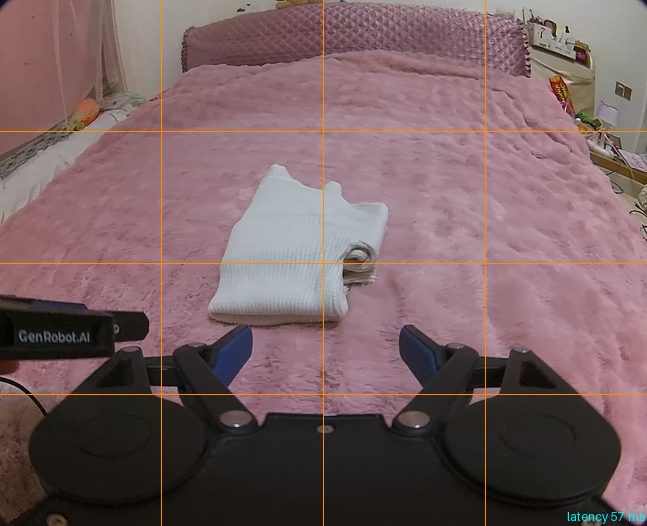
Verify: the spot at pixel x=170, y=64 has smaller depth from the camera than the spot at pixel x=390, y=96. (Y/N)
N.

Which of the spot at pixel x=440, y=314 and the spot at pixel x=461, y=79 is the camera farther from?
Probably the spot at pixel x=461, y=79.

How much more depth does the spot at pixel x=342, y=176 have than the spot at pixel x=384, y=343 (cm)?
28.5 cm behind.

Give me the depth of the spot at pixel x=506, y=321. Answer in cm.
Roughly 29.0 cm.

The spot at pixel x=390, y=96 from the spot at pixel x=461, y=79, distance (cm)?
About 44.2 cm.

